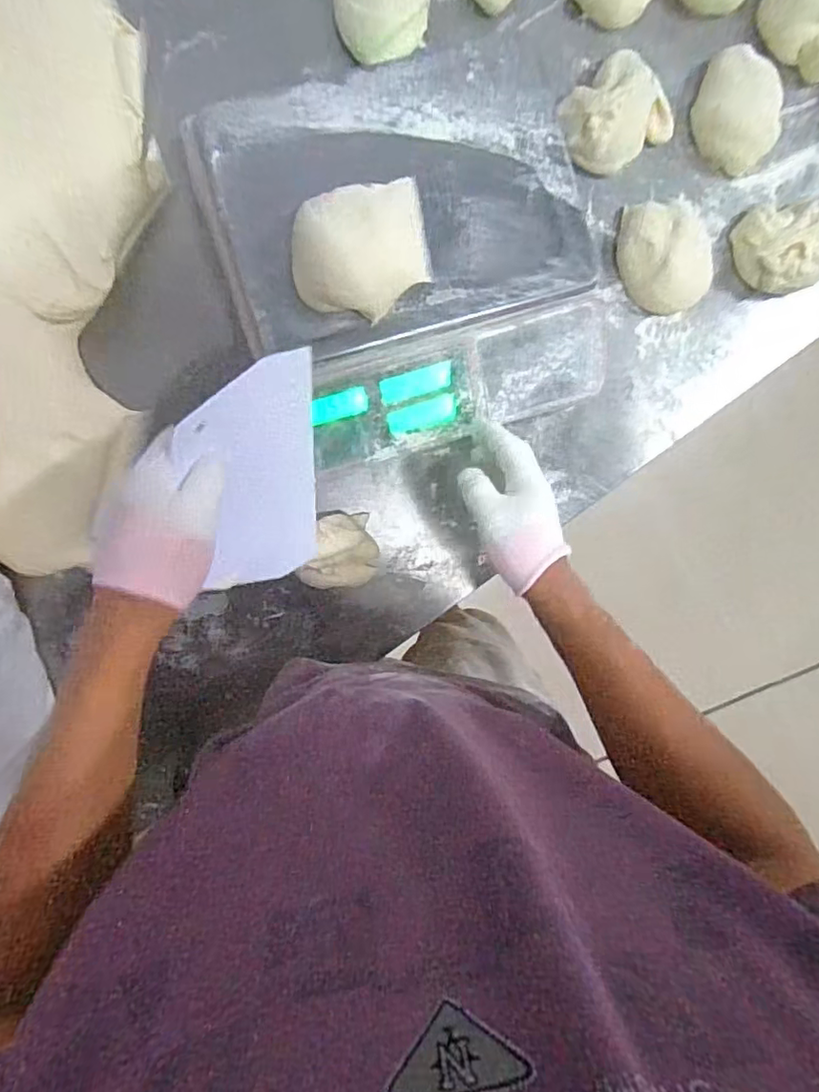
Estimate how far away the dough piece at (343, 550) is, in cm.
60.3
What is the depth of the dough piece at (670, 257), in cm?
62.1
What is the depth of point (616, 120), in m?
0.58
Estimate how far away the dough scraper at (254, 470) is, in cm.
45.2
